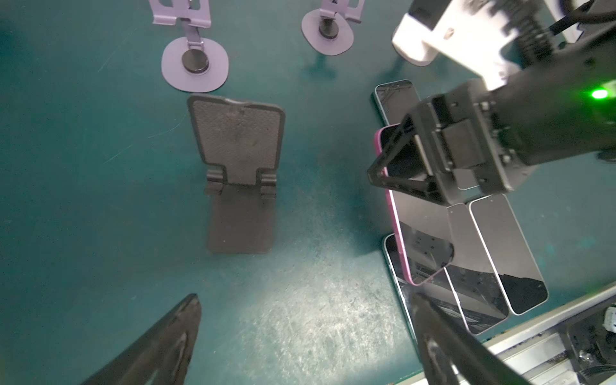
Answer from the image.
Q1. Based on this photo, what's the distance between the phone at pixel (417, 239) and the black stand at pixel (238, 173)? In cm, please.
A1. 18.1 cm

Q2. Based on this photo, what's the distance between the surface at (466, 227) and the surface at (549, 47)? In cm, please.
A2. 23.7 cm

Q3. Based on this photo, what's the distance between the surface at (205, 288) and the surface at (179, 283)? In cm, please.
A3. 2.7 cm

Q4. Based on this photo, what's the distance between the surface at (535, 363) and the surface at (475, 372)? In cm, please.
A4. 37.3 cm

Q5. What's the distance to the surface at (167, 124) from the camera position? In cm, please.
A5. 26.6 cm

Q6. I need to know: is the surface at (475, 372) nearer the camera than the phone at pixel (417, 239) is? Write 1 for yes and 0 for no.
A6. 1

